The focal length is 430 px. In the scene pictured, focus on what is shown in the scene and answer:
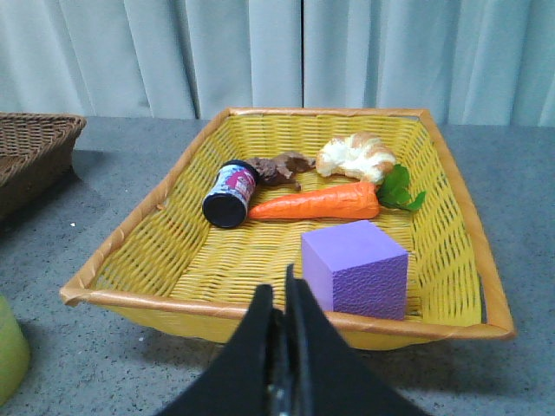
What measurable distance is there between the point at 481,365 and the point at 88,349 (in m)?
0.300

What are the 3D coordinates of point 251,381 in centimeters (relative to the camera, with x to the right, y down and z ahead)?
(-0.4, 3.0, 7.0)

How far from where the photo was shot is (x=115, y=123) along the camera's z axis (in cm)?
76.7

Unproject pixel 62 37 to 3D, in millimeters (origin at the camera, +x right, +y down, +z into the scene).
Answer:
(-360, -273, 732)

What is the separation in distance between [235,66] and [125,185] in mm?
284

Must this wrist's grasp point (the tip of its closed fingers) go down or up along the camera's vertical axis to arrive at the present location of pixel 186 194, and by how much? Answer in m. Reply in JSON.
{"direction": "up", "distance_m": 0.036}

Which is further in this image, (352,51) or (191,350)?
(352,51)

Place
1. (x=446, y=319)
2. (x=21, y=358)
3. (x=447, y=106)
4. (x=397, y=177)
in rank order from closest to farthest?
(x=446, y=319), (x=21, y=358), (x=397, y=177), (x=447, y=106)

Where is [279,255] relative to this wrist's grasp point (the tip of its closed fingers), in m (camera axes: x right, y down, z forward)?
(0.002, 0.024, 0.303)

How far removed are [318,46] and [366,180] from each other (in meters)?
0.282

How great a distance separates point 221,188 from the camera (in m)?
0.442

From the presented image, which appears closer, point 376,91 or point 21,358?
point 21,358

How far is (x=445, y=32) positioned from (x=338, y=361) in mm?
663

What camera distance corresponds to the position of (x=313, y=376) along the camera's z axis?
7.1cm

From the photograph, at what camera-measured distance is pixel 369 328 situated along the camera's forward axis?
0.837 ft

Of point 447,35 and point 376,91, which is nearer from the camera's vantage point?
point 447,35

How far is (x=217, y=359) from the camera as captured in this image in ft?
0.257

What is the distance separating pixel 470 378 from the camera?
12.05 inches

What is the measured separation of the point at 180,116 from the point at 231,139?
237 mm

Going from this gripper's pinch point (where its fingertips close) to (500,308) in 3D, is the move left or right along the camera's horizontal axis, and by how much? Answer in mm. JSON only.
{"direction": "right", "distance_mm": 135}

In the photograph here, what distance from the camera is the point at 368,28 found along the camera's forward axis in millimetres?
641

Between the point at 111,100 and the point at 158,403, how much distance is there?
0.622 m

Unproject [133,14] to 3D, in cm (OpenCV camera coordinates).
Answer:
(-22.5, -29.1, 68.3)

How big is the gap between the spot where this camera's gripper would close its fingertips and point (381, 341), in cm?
18.6

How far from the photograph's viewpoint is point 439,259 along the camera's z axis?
35.7cm

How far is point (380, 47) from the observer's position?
664 millimetres

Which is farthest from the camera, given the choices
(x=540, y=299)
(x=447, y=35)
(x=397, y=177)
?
(x=447, y=35)
